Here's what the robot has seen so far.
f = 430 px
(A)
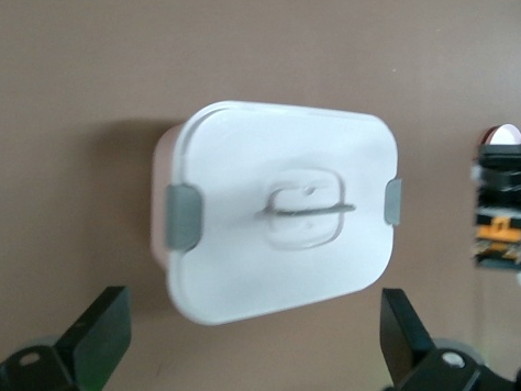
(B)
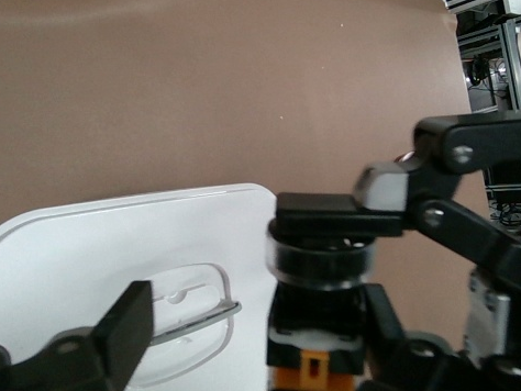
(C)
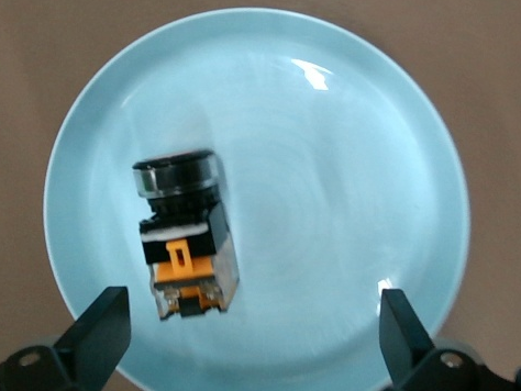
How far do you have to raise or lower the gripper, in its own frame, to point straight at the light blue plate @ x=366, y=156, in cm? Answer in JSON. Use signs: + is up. {"up_cm": 6}
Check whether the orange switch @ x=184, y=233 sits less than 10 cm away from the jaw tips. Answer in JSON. {"answer": true}
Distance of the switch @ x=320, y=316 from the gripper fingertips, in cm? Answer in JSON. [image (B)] {"answer_cm": 3}
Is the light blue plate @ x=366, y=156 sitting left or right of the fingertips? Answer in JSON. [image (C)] {"answer": "right"}
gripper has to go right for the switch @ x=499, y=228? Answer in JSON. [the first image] {"answer": true}
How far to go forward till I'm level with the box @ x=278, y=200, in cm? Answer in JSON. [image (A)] {"answer_cm": 32}
